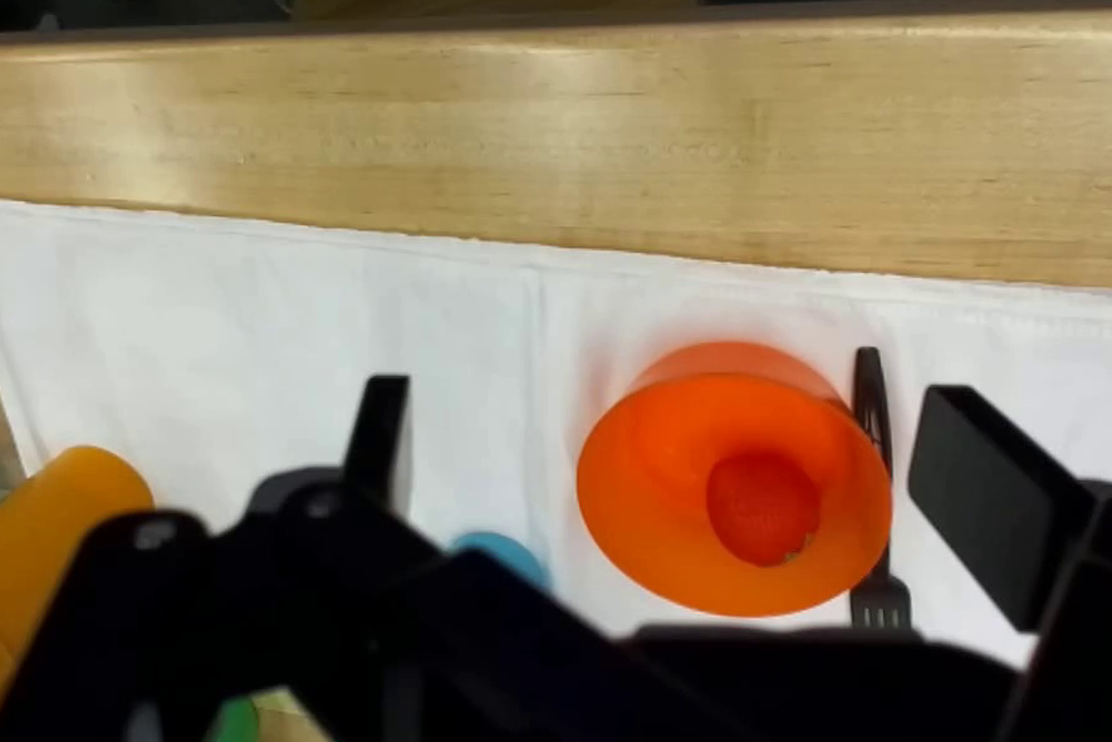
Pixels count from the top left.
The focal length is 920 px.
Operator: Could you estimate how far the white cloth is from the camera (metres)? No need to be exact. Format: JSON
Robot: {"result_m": 0.45}
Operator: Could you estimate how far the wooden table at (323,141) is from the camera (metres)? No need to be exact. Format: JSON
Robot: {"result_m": 0.39}
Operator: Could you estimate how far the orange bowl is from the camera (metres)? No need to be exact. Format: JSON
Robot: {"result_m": 0.40}
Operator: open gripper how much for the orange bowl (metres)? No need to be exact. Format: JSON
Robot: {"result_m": 0.12}
